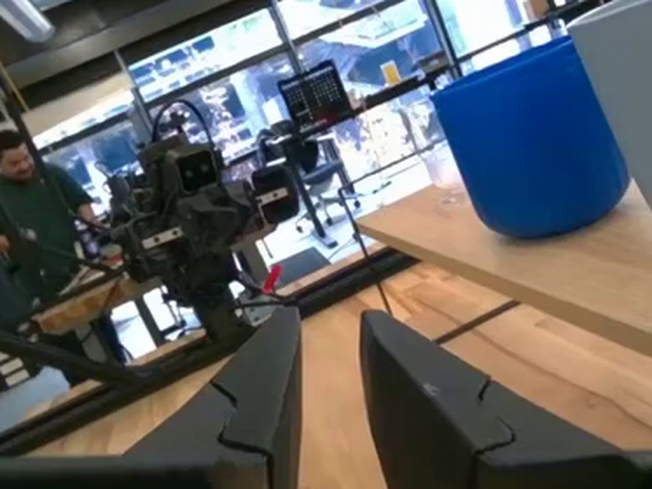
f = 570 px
(1) I need to know which is nearer the camera, the blue mug located at [535, 133] or the point at [387, 276].
Solution: blue mug located at [535, 133]
(2) Is it the case that the point at [294, 358] lies farther from the camera than the point at [549, 255]?
Solution: No.
(3) Measure the straight-line distance from the point at [21, 6] to the point at [549, 255]. (Unit: meters) Leave out the unit.
Solution: 4.167
